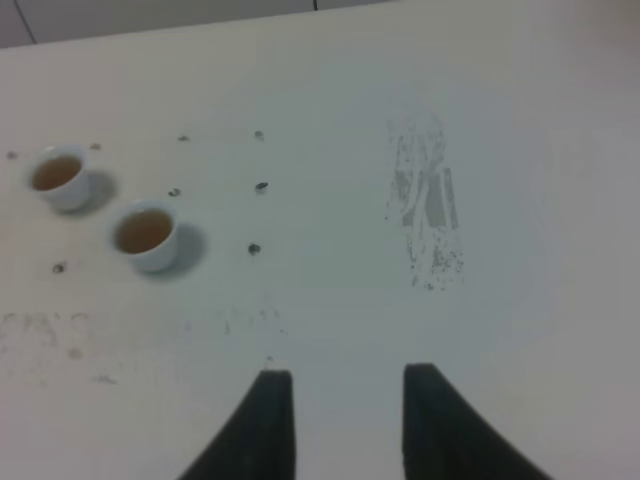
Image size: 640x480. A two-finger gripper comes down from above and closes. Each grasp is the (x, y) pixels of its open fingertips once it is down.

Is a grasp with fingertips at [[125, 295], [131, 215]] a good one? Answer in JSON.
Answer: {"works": true}

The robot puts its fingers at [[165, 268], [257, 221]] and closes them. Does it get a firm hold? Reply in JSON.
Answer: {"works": false, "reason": "finger_hits_object"}

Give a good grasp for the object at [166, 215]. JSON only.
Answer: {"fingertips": [[104, 271], [198, 224]]}

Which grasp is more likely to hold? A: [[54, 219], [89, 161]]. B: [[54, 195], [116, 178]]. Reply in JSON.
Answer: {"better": "A", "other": "finger_hits_object"}

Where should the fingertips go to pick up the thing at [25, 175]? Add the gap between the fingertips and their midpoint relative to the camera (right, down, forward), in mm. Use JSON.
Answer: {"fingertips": [[24, 211], [108, 167]], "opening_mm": 76, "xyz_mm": [-214, -47, 518]}

